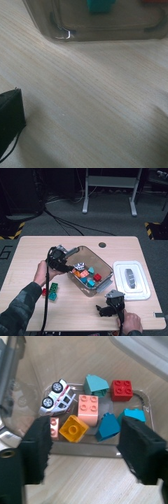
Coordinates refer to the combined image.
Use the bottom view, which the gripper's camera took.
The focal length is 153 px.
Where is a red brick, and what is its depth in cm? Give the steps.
Location: (122, 390)
Edges: (121, 380), (121, 401)
Size in pixels = 401 - 380 = 21 px
Actual size ~ 3.6 cm
Distance = focal length * actual size / size in pixels = 153 * 3.6 / 21 = 26.2 cm
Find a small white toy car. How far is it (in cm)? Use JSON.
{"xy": [57, 399], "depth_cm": 22.7}
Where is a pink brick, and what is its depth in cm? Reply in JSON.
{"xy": [87, 409], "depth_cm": 24.2}
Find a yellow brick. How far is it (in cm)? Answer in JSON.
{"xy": [73, 428], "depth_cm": 22.7}
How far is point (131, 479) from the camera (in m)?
0.235
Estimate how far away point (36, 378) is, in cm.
23.0
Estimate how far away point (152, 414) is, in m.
0.276
